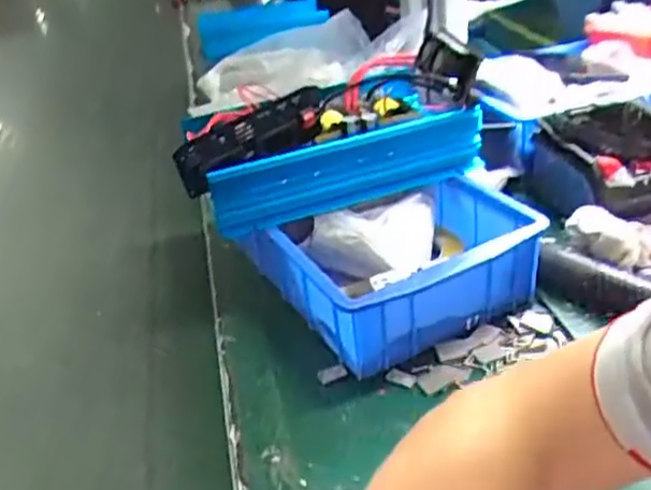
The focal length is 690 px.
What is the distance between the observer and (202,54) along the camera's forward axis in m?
1.32

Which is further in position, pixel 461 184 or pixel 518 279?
pixel 461 184

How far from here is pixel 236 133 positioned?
0.59 m

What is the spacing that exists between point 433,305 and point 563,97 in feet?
1.07

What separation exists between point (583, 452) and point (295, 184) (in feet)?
1.27

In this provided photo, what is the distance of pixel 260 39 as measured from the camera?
124.2 cm

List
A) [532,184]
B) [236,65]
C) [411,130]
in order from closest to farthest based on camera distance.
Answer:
[411,130], [532,184], [236,65]

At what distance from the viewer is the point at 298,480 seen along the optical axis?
1.556ft

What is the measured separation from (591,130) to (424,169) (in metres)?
0.20

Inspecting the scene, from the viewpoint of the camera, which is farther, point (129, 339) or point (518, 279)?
point (129, 339)

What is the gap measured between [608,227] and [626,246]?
0.02 metres

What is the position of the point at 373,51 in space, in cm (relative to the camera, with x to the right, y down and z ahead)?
(6.3, -25.7, 90.9)

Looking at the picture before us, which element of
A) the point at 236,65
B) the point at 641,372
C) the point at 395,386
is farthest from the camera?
the point at 236,65

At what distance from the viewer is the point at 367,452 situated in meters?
0.49

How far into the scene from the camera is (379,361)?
0.54 meters

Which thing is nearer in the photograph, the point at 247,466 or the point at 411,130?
the point at 247,466

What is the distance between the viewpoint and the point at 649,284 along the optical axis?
1.831 feet

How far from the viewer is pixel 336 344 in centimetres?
56.6

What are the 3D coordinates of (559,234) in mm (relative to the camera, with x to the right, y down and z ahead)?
(228, -10, 671)

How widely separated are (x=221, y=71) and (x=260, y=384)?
69.6 centimetres

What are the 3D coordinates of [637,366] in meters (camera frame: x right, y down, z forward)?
(0.115, 0.045, 0.253)

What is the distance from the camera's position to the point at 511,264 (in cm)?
55.3

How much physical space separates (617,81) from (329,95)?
1.061ft
